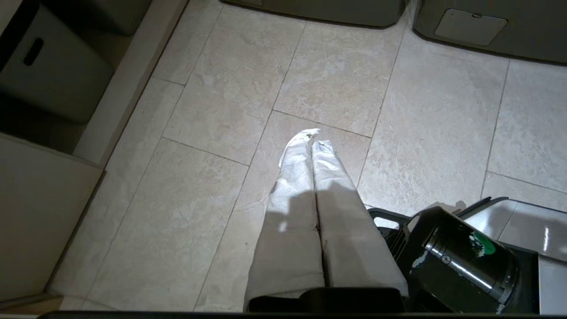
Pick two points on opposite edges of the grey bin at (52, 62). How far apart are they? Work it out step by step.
Actual span ≈ 24.9 cm
Opposite edges: (30, 104), (70, 29)
Apparent span = √((70 − 30)² + (104 − 29)²) = 85 px
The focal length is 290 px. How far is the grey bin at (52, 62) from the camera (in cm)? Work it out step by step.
Depth = focal length × actual span / apparent span = 290 × 24.9 / 85 = 85.0 cm
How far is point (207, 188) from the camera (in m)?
0.941
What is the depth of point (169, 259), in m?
0.899
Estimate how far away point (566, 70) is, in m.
0.890
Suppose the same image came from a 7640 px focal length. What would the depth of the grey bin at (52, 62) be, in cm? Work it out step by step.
Depth = focal length × actual span / apparent span = 7640 × 24.9 / 85 = 2238.1 cm
